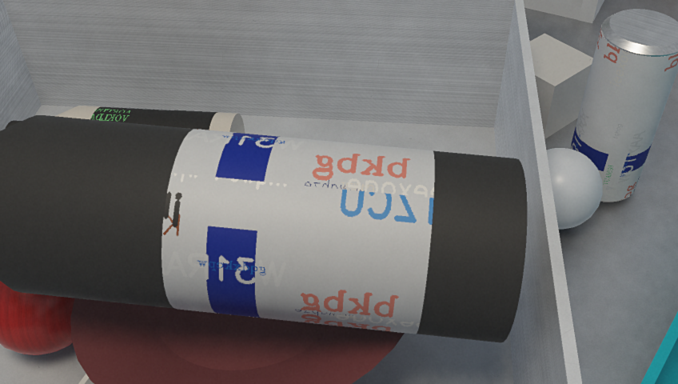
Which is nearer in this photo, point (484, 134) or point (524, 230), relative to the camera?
point (524, 230)

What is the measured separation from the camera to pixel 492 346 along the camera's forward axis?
1.477ft

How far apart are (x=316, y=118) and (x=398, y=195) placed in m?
0.31

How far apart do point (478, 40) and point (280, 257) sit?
11.93 inches

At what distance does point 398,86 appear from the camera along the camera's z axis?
0.59 m

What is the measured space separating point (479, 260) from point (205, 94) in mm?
364

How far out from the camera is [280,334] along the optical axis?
0.39m

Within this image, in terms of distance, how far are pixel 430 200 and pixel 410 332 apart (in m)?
0.07

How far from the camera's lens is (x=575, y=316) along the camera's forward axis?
469 millimetres

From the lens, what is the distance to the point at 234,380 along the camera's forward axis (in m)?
0.37

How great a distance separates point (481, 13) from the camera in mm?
534

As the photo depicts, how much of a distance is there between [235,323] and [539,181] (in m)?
0.18

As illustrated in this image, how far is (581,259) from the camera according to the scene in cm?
50.4

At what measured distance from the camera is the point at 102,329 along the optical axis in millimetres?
398

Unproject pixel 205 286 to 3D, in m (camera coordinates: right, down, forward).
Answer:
(-0.059, 0.042, 0.326)

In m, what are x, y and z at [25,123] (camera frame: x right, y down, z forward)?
(-0.146, -0.032, 0.343)

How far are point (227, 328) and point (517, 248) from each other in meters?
0.17

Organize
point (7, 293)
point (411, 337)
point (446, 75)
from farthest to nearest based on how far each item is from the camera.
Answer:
point (446, 75), point (411, 337), point (7, 293)

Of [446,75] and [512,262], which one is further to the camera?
[446,75]

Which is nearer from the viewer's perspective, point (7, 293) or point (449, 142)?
point (7, 293)

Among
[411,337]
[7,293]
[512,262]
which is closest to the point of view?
[512,262]

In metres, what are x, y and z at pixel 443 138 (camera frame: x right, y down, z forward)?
(0.085, -0.043, 0.595)

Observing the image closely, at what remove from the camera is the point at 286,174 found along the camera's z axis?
32.3cm
